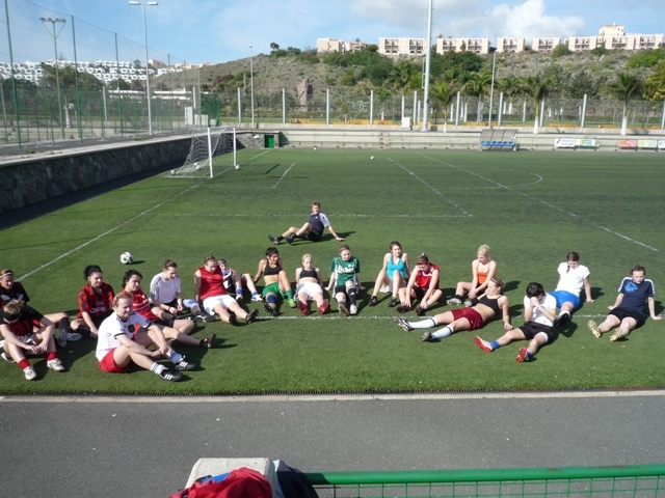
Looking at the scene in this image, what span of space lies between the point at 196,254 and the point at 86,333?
4687 mm

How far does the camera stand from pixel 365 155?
1578 inches

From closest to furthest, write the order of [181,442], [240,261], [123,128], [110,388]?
[181,442]
[110,388]
[240,261]
[123,128]

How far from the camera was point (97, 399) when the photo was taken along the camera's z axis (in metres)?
6.27

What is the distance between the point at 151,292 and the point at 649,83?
7457cm

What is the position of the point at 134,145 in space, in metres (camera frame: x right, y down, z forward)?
(-9.57, -5.00, 27.02)

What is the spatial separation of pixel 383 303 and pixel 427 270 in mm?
931

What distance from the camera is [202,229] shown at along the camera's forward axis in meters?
15.1

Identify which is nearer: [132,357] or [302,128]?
[132,357]

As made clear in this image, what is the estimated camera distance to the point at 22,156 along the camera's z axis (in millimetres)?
19203

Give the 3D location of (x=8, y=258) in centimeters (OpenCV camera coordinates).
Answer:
(-692, 21, 1195)

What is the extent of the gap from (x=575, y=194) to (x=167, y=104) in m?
31.0

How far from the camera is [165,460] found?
202 inches

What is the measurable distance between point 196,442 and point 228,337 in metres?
2.72

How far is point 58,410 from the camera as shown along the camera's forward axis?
19.8ft

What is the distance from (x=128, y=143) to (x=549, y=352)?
25440 mm

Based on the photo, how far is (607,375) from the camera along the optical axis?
270 inches

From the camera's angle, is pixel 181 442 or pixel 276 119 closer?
pixel 181 442

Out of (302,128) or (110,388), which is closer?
(110,388)

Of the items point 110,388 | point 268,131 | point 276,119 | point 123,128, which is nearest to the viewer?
point 110,388

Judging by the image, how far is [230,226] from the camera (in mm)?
15562

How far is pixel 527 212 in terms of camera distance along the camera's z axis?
17922mm

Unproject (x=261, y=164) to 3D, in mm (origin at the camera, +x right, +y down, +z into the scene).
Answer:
(-4146, -4933, 32562)
